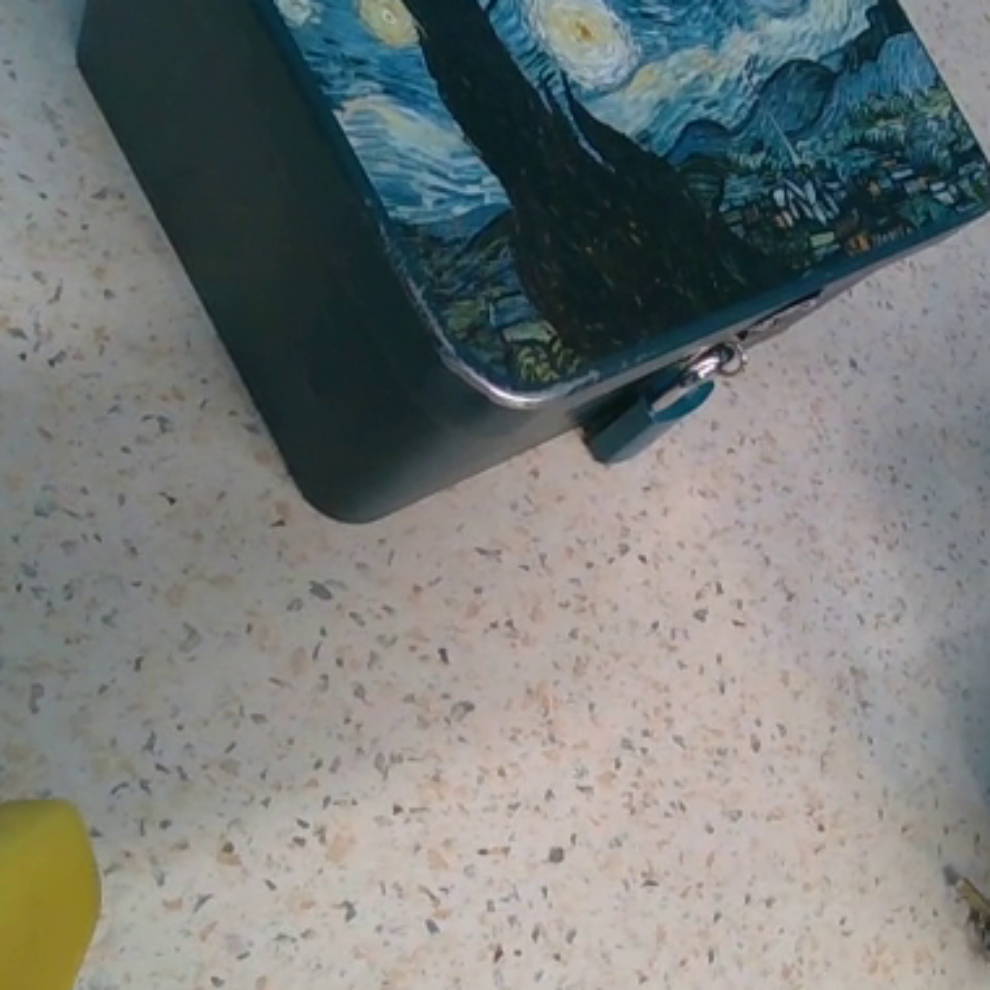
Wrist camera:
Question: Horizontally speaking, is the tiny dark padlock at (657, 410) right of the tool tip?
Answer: yes

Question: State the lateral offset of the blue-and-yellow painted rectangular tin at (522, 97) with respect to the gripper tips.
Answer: 1.2 centimetres left

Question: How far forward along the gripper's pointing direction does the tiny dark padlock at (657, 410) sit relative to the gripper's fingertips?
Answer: roughly 14.8 centimetres

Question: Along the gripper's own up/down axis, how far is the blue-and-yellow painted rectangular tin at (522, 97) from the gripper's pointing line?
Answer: 5.3 centimetres up

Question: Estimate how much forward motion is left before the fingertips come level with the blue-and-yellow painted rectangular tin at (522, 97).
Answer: roughly 11.8 centimetres

